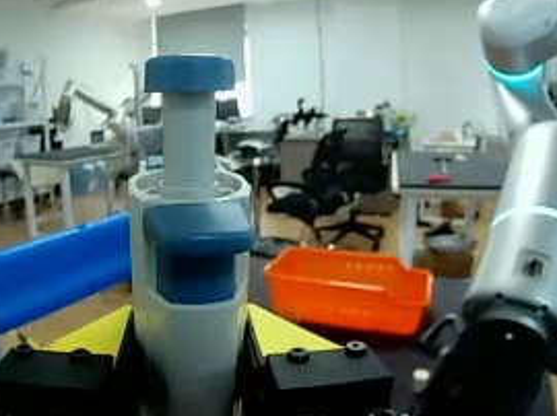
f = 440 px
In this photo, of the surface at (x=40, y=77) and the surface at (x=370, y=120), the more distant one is the surface at (x=40, y=77).
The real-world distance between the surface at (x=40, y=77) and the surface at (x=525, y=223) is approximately 5.33 m.
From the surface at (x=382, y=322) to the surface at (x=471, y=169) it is 1.84 m.
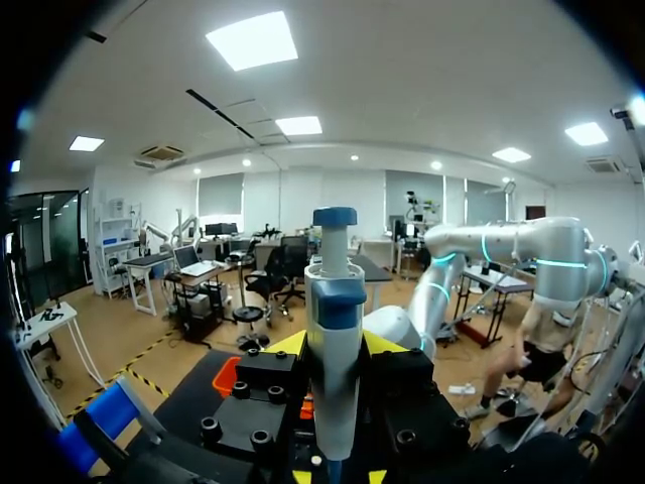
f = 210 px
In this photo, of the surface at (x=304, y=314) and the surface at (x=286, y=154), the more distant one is the surface at (x=286, y=154).
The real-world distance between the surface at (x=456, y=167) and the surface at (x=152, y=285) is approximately 6.96 m.
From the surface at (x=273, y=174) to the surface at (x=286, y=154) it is 1.16 m.
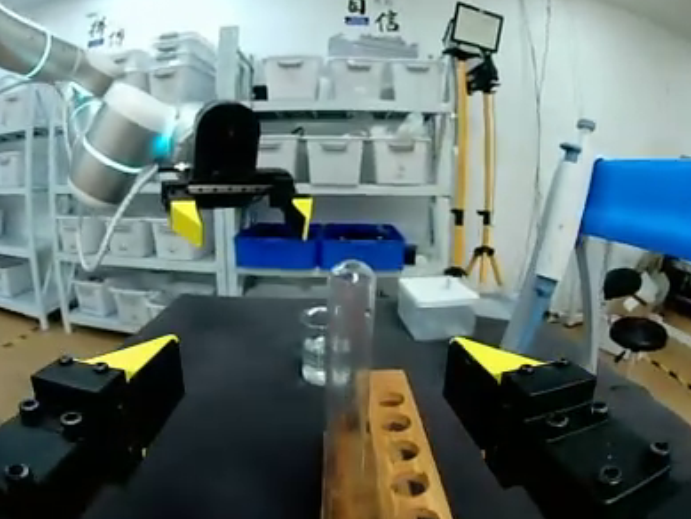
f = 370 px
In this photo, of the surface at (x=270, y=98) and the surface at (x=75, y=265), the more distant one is the surface at (x=75, y=265).
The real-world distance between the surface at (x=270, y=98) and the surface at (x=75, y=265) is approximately 1.77 m.
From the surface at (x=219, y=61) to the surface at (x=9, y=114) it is 1.67 m.
